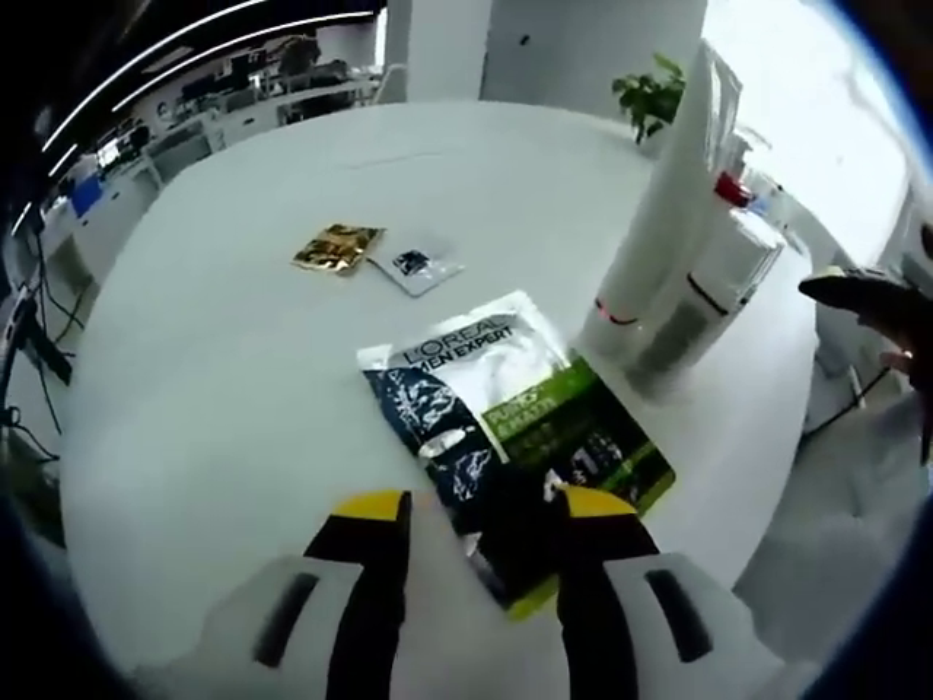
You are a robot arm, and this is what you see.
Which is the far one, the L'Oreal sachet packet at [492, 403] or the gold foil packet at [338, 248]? The gold foil packet is farther.
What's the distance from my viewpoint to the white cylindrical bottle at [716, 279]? 10.6 cm or so.
